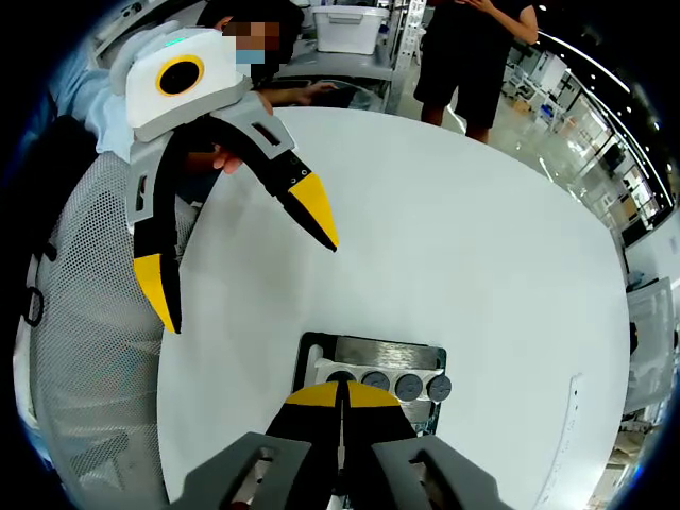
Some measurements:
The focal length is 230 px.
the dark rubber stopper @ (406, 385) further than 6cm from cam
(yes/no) Yes
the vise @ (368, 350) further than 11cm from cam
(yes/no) Yes
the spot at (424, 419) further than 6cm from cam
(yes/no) Yes
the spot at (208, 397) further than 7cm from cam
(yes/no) Yes
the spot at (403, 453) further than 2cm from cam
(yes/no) Yes
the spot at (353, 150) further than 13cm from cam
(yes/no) Yes
